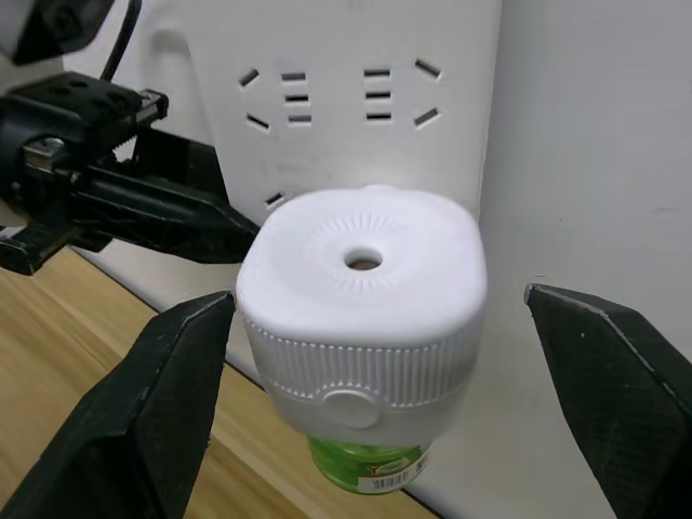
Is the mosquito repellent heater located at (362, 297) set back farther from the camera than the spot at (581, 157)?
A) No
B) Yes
A
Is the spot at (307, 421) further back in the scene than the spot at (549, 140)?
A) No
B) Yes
A
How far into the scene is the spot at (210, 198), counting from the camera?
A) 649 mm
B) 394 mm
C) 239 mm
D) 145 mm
D
